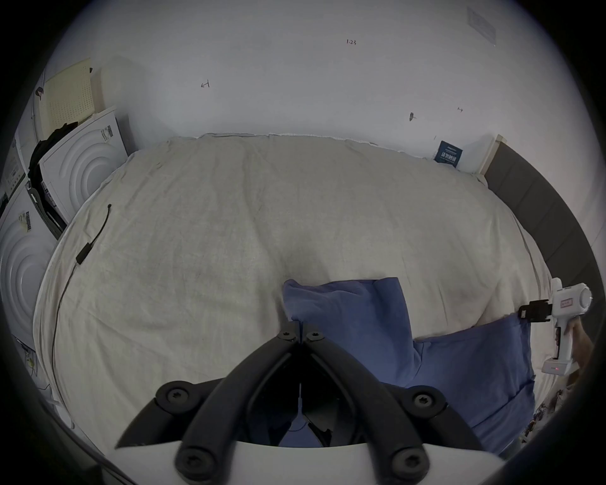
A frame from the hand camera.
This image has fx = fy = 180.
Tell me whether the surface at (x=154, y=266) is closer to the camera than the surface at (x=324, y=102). Yes.
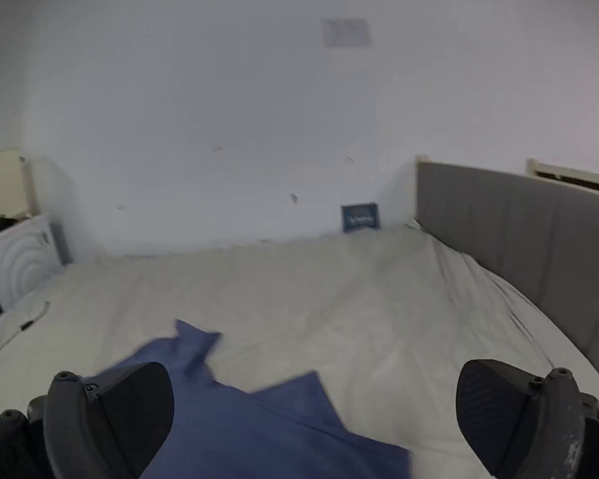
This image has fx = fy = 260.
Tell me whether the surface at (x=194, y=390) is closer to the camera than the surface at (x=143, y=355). Yes.
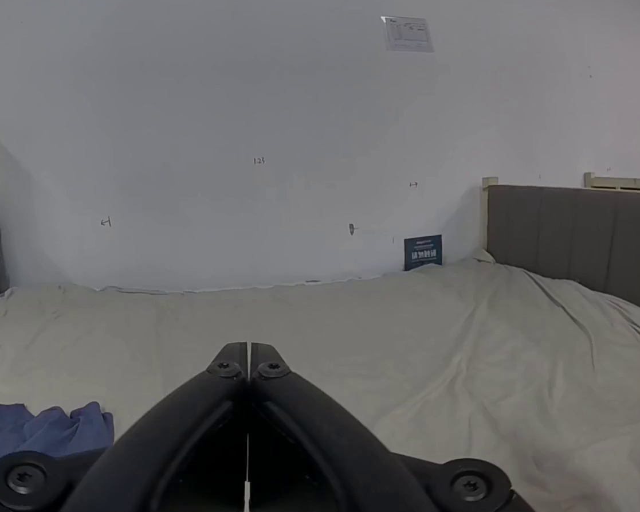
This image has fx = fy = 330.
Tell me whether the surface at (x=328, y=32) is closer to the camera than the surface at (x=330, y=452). No.
